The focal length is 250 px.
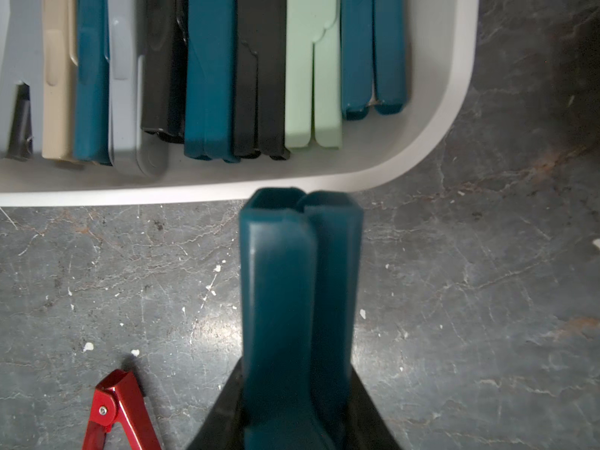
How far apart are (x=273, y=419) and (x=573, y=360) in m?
0.22

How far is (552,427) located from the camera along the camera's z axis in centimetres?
17.4

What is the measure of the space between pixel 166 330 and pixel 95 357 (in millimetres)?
83

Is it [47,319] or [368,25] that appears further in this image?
[47,319]

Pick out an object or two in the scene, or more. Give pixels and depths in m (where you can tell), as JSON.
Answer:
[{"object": "storage box", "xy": [437, 128], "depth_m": 0.106}, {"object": "teal pliers", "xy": [297, 273]}]

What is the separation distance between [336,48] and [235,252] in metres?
0.15

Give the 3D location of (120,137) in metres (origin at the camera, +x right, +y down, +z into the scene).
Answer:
(-0.122, -0.056, 0.171)

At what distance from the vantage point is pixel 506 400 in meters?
0.18

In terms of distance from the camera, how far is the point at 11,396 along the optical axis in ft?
0.84

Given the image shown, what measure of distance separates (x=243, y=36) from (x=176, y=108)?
0.06 meters

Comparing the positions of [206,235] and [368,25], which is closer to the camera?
[368,25]

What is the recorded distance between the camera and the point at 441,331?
0.18 metres

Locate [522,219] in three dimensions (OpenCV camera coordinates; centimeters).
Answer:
(14.7, -0.4, 16.8)

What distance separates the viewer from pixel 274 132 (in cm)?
15.8

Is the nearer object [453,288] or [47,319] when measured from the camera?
[453,288]

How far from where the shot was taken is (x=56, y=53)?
6.80 inches

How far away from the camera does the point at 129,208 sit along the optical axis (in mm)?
215

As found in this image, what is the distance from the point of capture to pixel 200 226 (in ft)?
0.68
